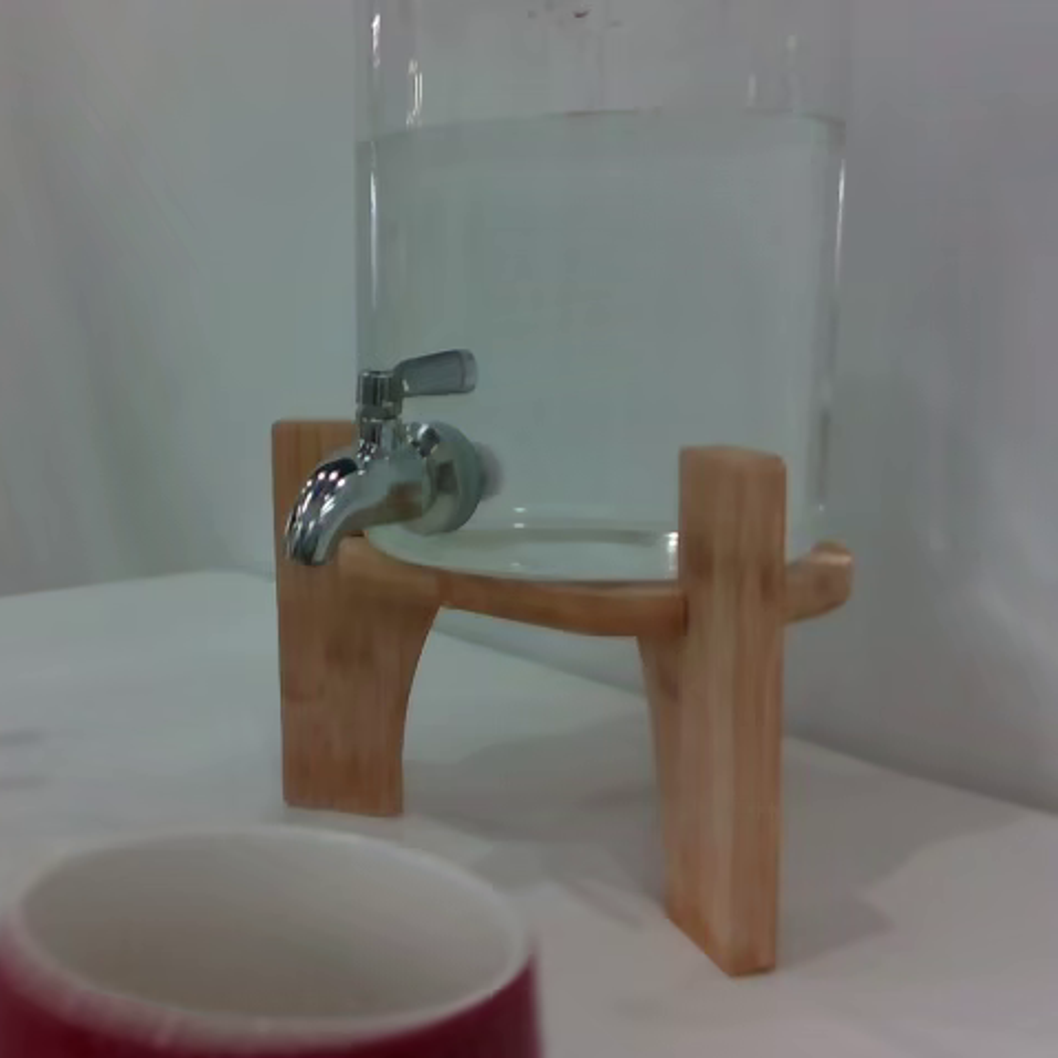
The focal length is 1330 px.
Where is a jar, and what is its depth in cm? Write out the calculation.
Pixel: (599, 199)
Opposite edges: (361, 290), (836, 290)
Size in the image = 836 - 361 = 475 px
Physical size ≈ 14.4 cm
Depth = focal length · physical size / size in the image = 1330 · 14.4 / 475 = 40.3 cm
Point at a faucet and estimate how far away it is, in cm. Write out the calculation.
Pixel: (411, 473)
Opposite edges: (360, 377), (397, 522)
Size in the image = √((397 - 360)² + (522 - 377)²) = 150 px
Physical size ≈ 4.4 cm
Depth = focal length · physical size / size in the image = 1330 · 4.4 / 150 = 39.0 cm
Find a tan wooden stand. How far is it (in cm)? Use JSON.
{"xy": [354, 617], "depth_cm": 47.8}
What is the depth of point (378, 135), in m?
0.410
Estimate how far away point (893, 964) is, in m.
0.384
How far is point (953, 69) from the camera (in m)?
0.493
